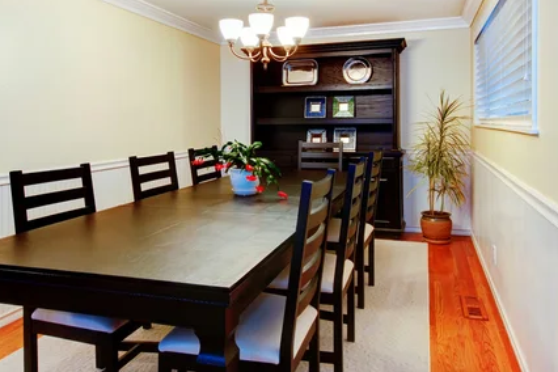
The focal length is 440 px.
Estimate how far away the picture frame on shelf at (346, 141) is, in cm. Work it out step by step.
Edges: (345, 127), (345, 151)
Actual size ≈ 28.5 cm
Size in pixels = 151 − 127 = 24 px
Distance = focal length × actual size / size in pixels = 440 × 28.5 / 24 = 522.5 cm
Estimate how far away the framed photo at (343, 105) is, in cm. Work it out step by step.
Edges: (332, 107), (355, 107)
Actual size ≈ 26.9 cm
Size in pixels = 355 − 332 = 23 px
Distance = focal length × actual size / size in pixels = 440 × 26.9 / 23 = 514.6 cm
